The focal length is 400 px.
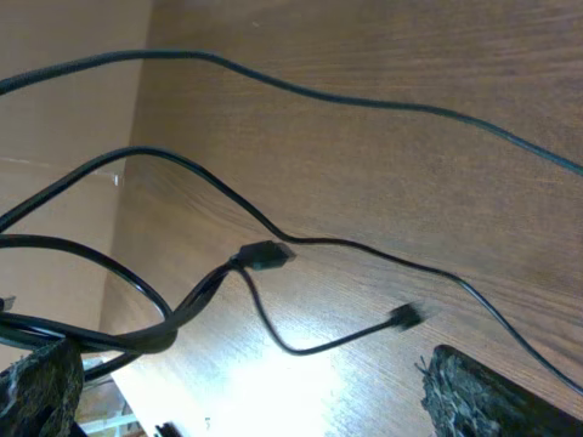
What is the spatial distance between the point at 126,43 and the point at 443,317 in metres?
0.75

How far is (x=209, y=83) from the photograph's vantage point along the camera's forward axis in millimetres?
576

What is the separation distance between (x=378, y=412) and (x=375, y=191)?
18.3 cm

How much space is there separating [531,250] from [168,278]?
49.9 centimetres

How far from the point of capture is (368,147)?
0.36m

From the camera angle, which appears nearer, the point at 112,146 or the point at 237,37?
the point at 237,37

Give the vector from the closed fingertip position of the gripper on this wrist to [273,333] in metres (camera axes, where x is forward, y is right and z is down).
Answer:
(0.316, -0.011, 0.085)

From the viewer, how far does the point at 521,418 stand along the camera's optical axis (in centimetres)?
6.6

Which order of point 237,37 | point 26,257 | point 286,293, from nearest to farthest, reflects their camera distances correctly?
point 286,293
point 237,37
point 26,257

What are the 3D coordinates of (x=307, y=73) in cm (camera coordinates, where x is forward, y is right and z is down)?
(42.5, 1.7, -15.6)

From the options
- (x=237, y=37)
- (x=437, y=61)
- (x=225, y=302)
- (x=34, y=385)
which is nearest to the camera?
(x=34, y=385)

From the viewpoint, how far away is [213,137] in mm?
552

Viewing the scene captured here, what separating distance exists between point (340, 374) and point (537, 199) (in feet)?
0.69

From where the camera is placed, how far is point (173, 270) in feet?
1.97

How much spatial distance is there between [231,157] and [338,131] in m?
0.18

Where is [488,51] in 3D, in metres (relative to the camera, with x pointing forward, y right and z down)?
(0.292, 0.140, -0.120)

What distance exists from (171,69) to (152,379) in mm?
524

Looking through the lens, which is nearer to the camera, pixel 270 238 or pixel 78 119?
pixel 270 238

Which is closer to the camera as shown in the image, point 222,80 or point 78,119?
point 222,80

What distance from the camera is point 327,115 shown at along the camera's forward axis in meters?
0.40

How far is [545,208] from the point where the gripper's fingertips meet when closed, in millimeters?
237

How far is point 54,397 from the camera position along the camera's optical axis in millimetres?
78

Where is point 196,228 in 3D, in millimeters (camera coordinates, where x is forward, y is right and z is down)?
(563, -139, 15)

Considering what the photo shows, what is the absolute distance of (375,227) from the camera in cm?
34.6

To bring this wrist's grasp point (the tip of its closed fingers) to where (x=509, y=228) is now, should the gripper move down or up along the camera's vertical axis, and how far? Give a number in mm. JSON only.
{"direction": "up", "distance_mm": 28}

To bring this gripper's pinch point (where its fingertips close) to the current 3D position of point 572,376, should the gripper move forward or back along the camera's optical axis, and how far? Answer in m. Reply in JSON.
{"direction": "forward", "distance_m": 0.147}

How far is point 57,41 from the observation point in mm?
669
